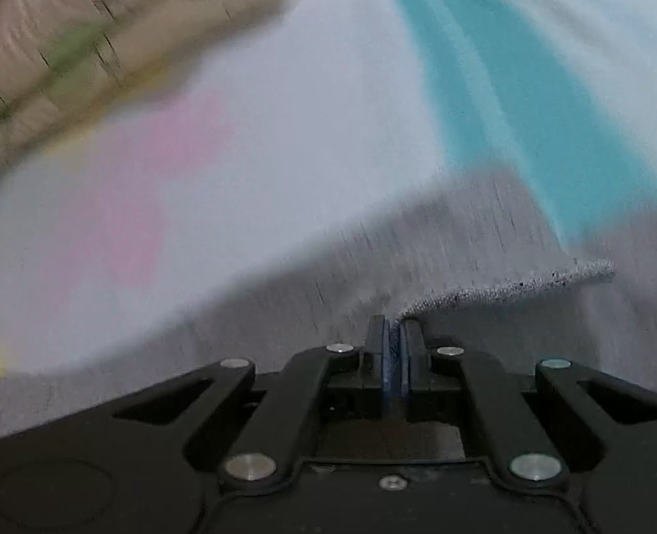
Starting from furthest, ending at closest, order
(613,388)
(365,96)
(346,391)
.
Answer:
(365,96)
(346,391)
(613,388)

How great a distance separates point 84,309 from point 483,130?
32.4 cm

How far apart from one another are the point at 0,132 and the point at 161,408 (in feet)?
2.632

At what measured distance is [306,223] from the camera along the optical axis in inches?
11.80

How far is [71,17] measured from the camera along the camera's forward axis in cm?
50.5

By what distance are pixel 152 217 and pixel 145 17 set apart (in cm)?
32.7

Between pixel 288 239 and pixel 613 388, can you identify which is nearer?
pixel 613 388

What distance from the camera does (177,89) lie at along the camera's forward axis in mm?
532

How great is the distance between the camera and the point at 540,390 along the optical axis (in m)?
0.079

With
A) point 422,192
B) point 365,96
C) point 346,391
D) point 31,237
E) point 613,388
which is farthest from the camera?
point 31,237

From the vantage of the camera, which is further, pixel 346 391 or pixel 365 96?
pixel 365 96

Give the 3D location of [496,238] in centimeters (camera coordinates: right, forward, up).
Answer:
(7.8, 21.6, 1.3)

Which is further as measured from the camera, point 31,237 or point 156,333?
point 31,237

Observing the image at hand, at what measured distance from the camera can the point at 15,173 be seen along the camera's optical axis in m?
0.639

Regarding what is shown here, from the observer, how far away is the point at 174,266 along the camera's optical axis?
1.081 ft

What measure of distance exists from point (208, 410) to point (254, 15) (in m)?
0.604

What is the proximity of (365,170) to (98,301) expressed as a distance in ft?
0.746

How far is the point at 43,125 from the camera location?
630 mm

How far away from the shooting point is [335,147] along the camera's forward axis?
1.103 feet

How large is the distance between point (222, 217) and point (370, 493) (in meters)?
0.303

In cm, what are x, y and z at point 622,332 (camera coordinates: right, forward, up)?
(11.8, 16.9, -3.0)

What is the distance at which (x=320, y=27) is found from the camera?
0.481 meters

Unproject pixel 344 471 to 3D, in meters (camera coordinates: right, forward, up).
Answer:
(0.001, 0.060, -0.027)
